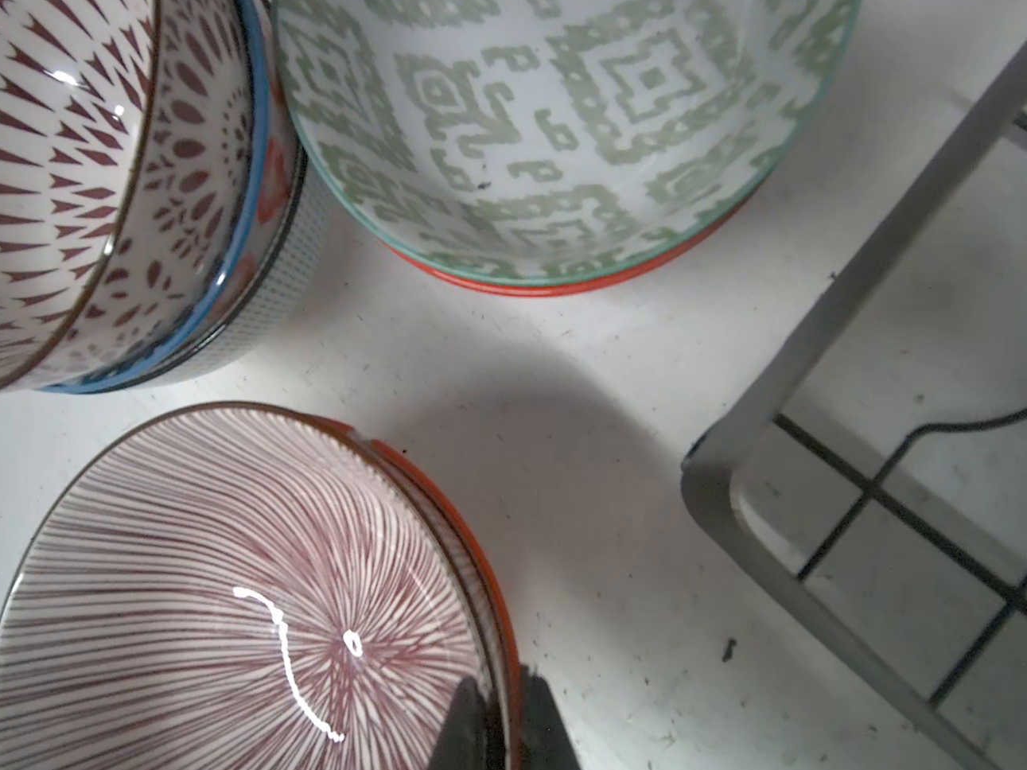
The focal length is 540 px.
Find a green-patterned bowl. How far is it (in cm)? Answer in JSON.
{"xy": [550, 93], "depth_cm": 15.4}
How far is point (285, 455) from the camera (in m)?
0.12
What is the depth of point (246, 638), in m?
0.14
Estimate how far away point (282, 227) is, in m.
0.13
